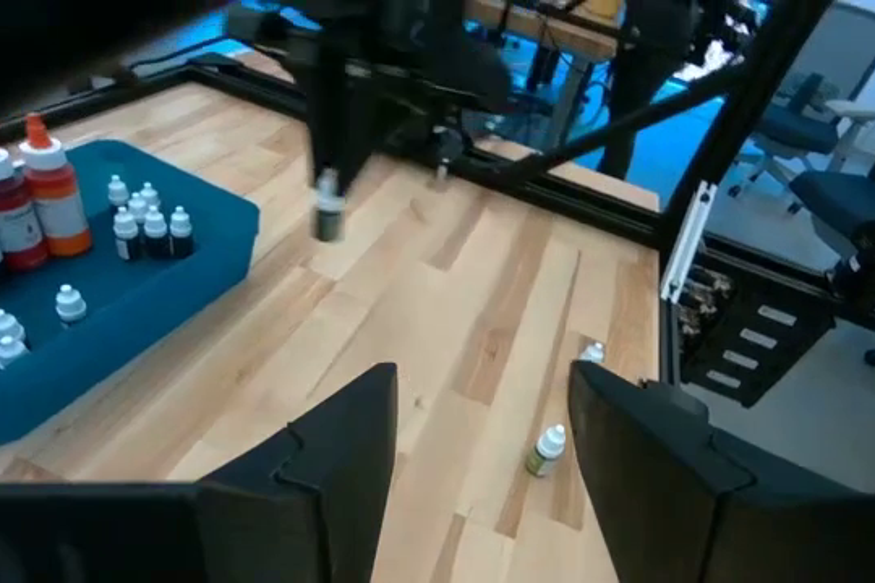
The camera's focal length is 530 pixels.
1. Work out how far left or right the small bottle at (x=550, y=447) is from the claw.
6.7 cm right
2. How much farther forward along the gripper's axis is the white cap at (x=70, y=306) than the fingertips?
24.7 cm
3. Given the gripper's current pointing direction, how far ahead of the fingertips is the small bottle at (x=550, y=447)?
21.5 cm
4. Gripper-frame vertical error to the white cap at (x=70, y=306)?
7.8 cm down
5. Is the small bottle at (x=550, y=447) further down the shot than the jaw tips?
yes
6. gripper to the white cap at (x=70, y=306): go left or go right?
left
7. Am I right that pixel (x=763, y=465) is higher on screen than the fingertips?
no
